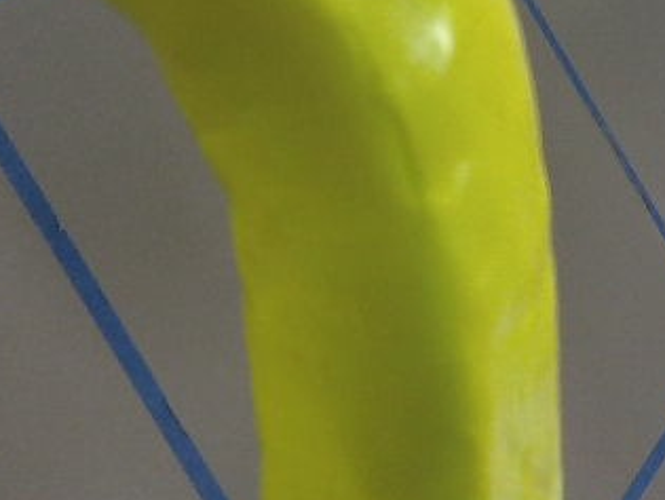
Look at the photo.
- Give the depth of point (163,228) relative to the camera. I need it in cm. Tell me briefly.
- 43.2 centimetres, roughly.
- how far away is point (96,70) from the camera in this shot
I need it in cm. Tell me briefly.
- Estimated at 43.1 centimetres.
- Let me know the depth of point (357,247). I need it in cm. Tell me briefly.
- The depth is 11.4 centimetres.
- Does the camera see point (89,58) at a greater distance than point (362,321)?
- yep
